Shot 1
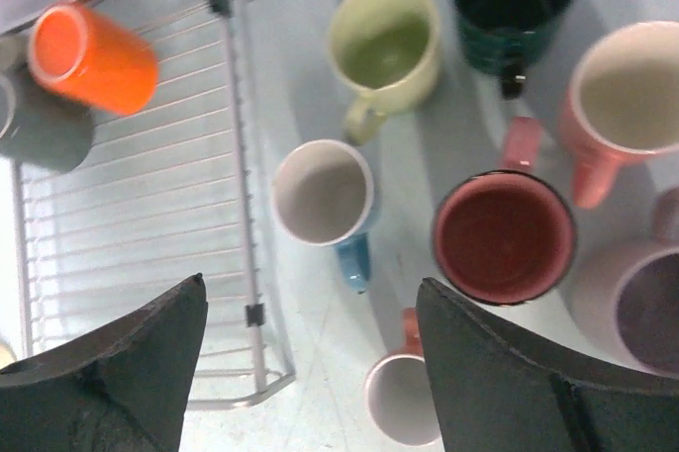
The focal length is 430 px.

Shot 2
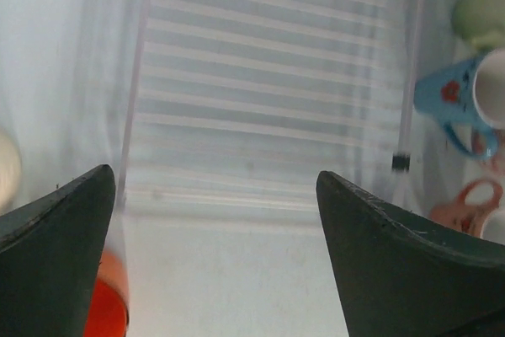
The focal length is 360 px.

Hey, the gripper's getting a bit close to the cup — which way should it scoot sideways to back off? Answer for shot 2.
left
